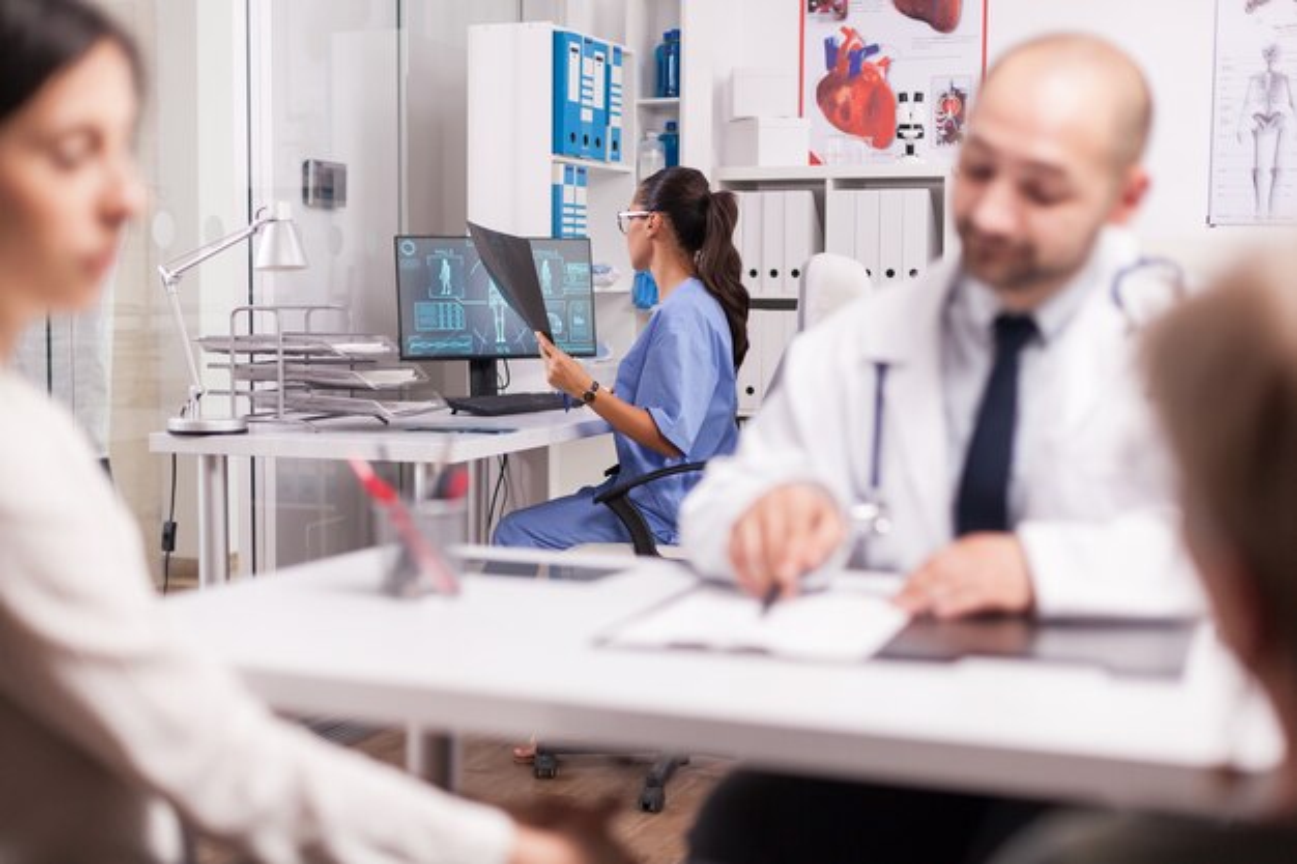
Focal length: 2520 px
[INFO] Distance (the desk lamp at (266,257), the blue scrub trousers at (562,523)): 2.4 feet
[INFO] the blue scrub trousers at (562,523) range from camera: 15.2 feet
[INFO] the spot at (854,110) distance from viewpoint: 22.1 feet
